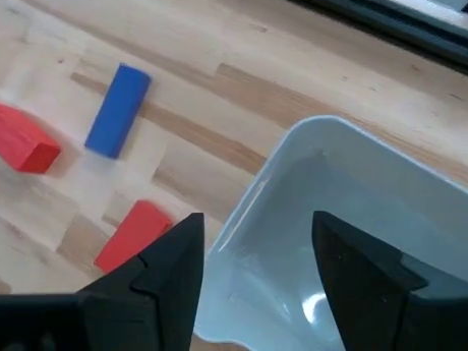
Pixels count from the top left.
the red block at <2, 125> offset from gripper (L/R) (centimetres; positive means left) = 19
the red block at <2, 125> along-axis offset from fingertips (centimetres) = 16
